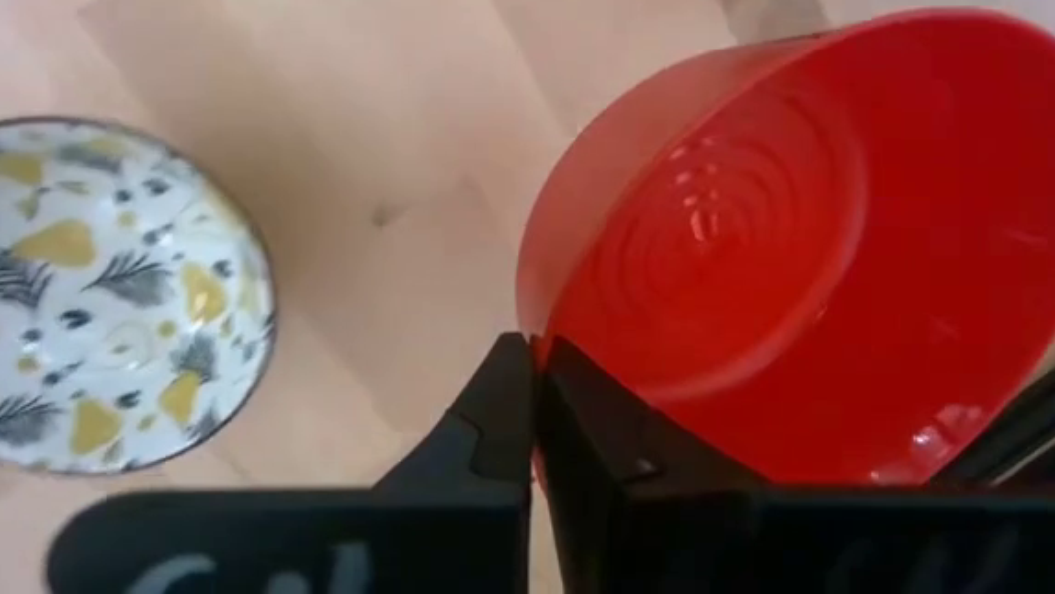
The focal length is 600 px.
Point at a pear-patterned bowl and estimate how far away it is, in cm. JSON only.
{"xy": [87, 282], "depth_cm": 23.4}
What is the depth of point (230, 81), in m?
0.246
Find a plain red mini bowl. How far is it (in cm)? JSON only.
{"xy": [802, 241], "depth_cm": 14.7}
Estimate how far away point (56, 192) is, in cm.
21.8
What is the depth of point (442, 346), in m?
0.297
